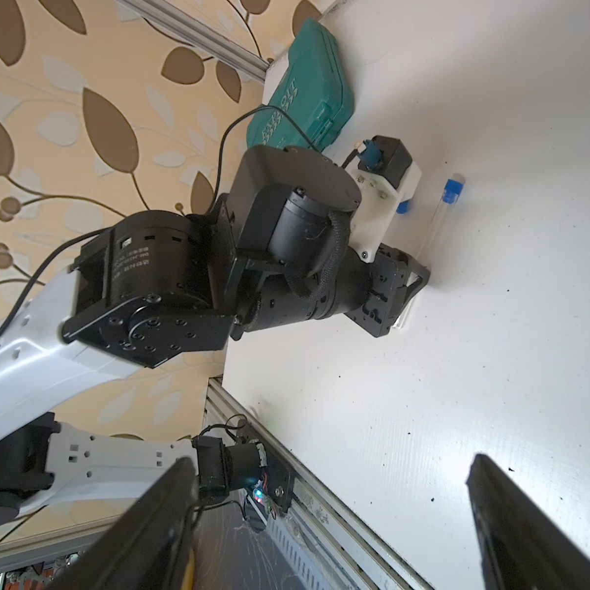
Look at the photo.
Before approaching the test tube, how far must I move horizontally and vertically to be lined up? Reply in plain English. 12.9 centimeters to the right and 2.8 centimeters up, then it's aligned.
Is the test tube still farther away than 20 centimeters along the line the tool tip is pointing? yes
